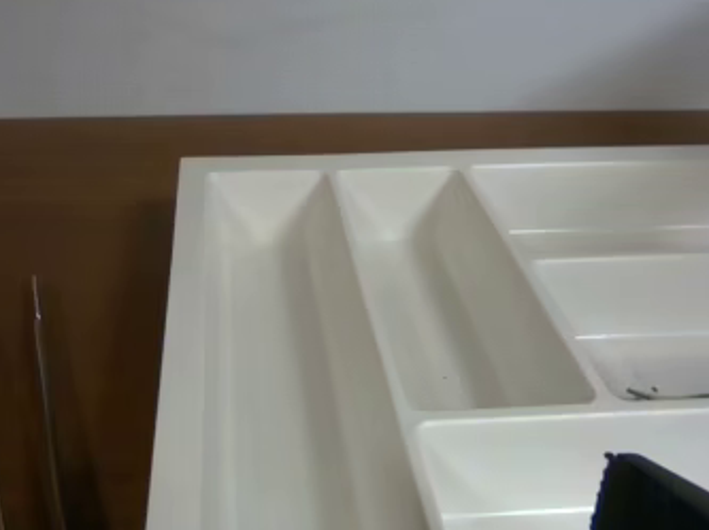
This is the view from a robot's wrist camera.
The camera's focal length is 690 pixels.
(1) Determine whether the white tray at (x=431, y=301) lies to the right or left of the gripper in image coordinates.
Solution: right
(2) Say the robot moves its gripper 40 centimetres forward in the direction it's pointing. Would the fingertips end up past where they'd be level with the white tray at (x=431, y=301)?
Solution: Yes.
